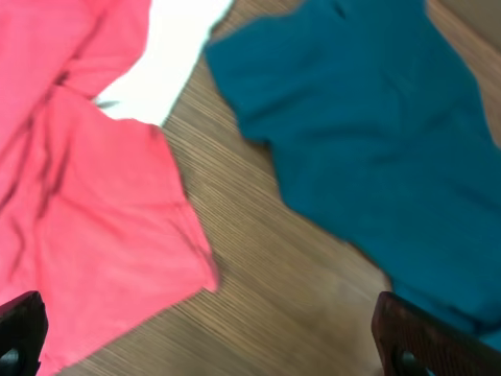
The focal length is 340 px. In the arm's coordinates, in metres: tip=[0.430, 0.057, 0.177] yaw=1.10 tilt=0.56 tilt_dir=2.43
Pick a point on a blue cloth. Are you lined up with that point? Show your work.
Blue cloth: at (348, 84)
Spot straight below the gripper: (178, 249)
Error right in the image ≈ 0.131 m
Error up in the image ≈ 0.132 m
Image right, in the arm's axes = (cos(yaw), sin(yaw)) = (cos(1.10), sin(1.10)) = (0.454, 0.891)
Image up, in the arm's axes = (-sin(yaw), cos(yaw)) = (-0.891, 0.454)
Move = error right × image right + error up × image up = 0.131 × (0.454, 0.891) + 0.132 × (-0.891, 0.454) = (-0.058, 0.177) m
New position = tip + move = (0.430, 0.057) + (-0.058, 0.177) = (0.372, 0.234) m
Length of the move = √((-0.058)² + 0.177²) = 0.186 m
Lined up (within 0.02 m)? 0.186 ≥ 0.02, so no
